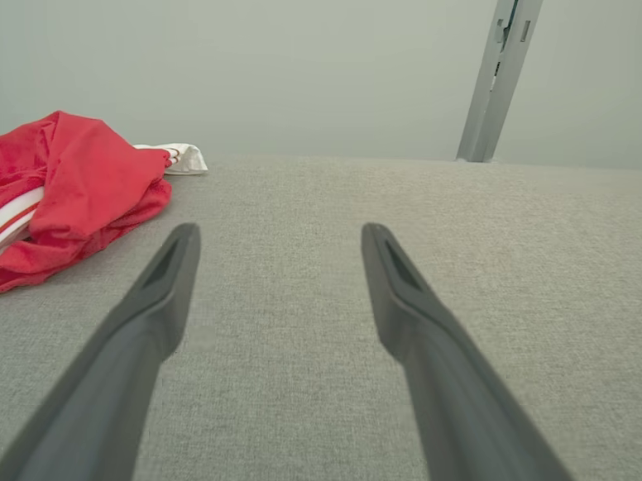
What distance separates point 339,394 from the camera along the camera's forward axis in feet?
0.744

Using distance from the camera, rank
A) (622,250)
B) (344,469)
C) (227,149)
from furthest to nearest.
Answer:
(227,149) > (622,250) > (344,469)

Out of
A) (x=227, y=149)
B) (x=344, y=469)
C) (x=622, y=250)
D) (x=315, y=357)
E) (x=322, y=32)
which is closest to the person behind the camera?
(x=344, y=469)

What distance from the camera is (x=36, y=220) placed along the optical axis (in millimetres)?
259

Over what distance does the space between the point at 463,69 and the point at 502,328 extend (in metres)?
0.616

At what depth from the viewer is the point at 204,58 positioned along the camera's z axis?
2.255ft

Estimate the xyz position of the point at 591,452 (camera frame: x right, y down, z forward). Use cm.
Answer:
(13.3, 10.5, 21.9)

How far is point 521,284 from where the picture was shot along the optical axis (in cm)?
30.8

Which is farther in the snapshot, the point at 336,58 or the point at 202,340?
the point at 336,58

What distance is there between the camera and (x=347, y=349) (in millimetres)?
250

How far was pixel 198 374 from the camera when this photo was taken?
8.89 inches

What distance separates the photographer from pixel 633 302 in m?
0.304

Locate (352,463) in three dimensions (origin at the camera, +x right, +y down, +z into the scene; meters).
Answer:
(0.015, 0.106, 0.202)

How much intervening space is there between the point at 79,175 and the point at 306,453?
242mm

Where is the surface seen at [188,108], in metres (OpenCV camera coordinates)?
(-0.253, -0.253, 0.735)

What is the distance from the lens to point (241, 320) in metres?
0.258

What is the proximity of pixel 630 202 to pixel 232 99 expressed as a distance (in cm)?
60.5

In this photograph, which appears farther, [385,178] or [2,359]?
[385,178]

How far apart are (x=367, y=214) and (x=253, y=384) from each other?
193mm

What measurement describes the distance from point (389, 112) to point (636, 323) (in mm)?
584

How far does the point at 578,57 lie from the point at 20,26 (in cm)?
100.1

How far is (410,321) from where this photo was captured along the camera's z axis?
81mm

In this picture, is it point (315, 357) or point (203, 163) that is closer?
point (315, 357)
